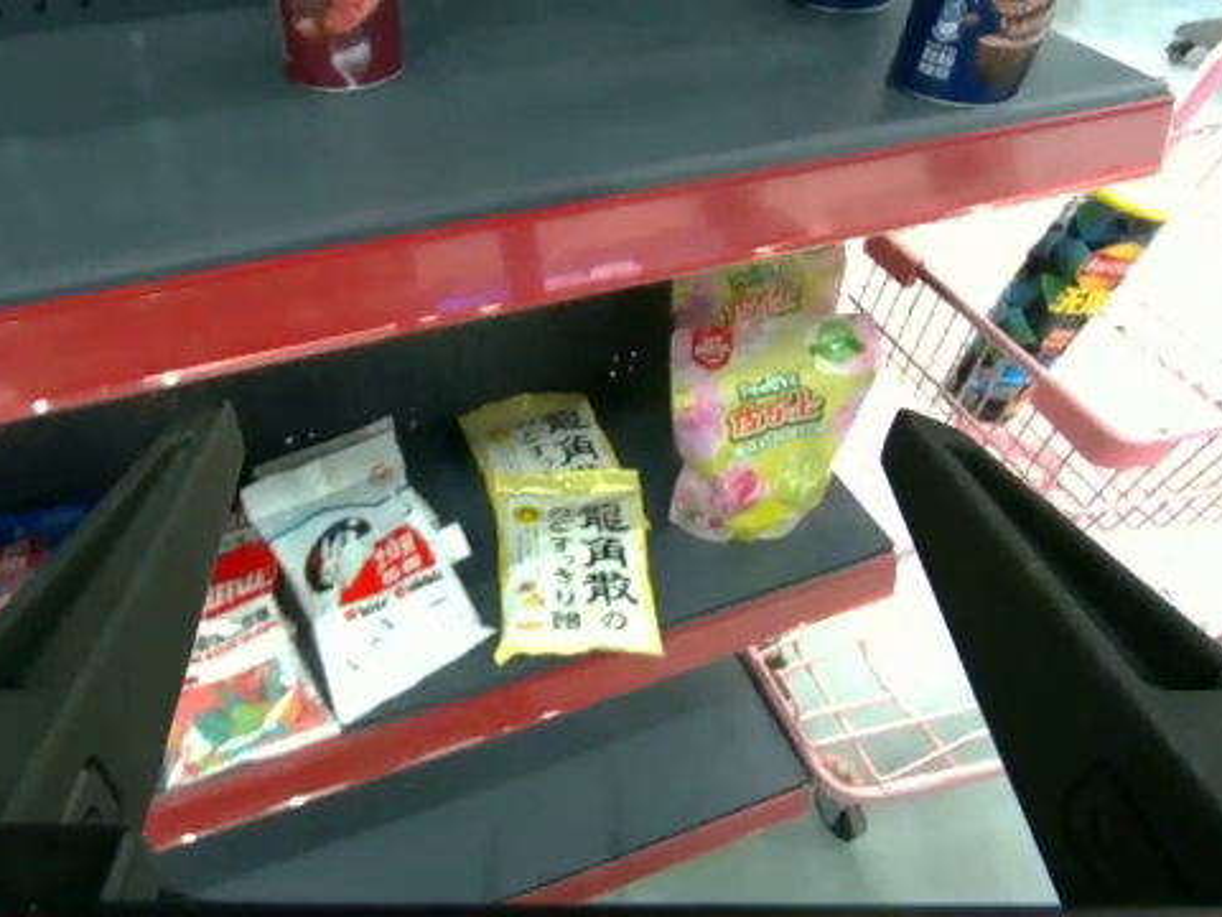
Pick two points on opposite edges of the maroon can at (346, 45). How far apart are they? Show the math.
Real size ≈ 6.0 cm
Edges: (283, 45), (400, 45)
Apparent size = 400 − 283 = 117 px
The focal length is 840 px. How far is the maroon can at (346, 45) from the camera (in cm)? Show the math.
Distance from the camera = focal length × real size / apparent size = 840 × 6.0 / 117 = 43.1 cm
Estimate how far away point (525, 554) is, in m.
0.70
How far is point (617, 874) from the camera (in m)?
0.95
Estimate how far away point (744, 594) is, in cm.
71.6
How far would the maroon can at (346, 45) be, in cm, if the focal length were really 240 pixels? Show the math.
Distance from the camera = focal length × real size / apparent size = 240 × 6.0 / 117 = 12.3 cm
